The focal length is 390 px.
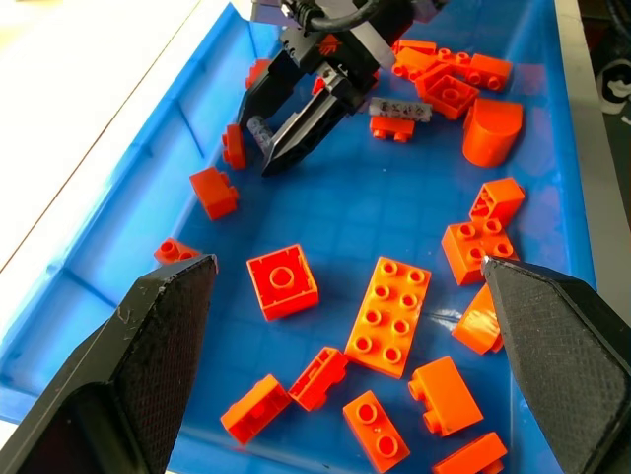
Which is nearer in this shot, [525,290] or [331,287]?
[525,290]

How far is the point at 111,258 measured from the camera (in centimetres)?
20.3

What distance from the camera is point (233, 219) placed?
0.828 ft

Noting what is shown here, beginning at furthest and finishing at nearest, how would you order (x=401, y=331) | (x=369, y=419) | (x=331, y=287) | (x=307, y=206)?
(x=307, y=206) → (x=331, y=287) → (x=401, y=331) → (x=369, y=419)

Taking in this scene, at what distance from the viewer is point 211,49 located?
26.1 centimetres

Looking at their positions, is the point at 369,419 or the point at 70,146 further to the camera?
the point at 70,146

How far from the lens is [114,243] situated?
203 millimetres

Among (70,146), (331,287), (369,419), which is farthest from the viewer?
(70,146)

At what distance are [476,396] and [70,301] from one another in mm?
199

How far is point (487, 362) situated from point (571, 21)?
1.116ft

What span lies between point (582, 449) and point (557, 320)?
21 mm

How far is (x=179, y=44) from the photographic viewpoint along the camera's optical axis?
36.0cm

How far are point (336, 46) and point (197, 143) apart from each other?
0.110 m

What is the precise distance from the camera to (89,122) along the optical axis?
11.99 inches

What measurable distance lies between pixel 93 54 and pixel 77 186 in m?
0.169

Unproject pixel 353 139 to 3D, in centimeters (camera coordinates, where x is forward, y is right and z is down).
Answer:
(28.3, 2.8, -7.3)

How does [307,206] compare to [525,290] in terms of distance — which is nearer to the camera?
[525,290]

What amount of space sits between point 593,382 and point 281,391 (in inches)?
5.60

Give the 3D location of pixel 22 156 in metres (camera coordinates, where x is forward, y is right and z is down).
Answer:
(0.290, -0.222, -0.063)

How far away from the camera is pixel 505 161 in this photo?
0.263 m

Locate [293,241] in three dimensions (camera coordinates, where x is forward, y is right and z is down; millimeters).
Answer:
(241, -14, 1)

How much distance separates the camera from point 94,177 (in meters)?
0.269

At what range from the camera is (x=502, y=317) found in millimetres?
92
